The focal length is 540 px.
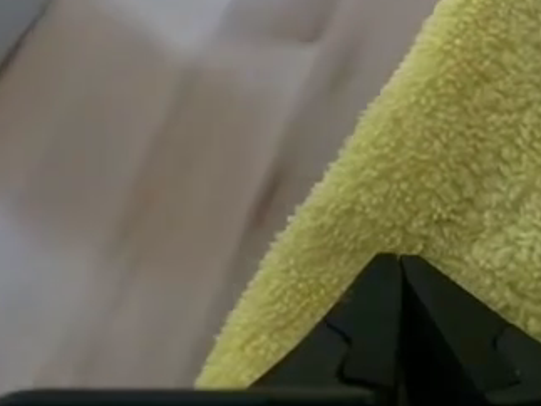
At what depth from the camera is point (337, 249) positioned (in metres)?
0.11

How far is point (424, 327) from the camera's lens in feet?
0.26

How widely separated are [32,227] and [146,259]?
0.05m

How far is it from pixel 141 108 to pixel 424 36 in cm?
9.0

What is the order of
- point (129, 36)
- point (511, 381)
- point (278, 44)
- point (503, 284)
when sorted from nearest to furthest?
point (511, 381) < point (503, 284) < point (278, 44) < point (129, 36)

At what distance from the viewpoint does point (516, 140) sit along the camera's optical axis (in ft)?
0.33

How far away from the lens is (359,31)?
13.6cm

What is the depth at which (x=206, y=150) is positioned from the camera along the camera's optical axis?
0.15 meters

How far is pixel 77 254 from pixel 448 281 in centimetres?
10.9

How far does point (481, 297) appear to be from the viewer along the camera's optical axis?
3.77 inches

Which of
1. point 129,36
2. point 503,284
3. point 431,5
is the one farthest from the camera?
point 129,36

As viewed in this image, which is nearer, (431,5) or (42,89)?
(431,5)

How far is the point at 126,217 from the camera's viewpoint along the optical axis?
0.15 m

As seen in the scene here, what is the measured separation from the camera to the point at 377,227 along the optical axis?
0.11 metres

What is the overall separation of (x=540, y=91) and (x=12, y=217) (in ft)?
0.51

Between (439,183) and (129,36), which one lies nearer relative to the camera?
(439,183)

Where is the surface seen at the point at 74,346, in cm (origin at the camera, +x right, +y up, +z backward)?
(-4.9, -3.6, -14.8)

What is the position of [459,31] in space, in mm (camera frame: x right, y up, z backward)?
(40, 37, -111)

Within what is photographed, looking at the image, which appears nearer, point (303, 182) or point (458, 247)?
point (458, 247)

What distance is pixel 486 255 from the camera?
0.320 ft

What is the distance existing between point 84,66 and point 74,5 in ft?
0.11

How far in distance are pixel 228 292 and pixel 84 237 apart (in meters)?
0.05

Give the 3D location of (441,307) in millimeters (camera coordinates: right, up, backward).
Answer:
(25, -15, -77)
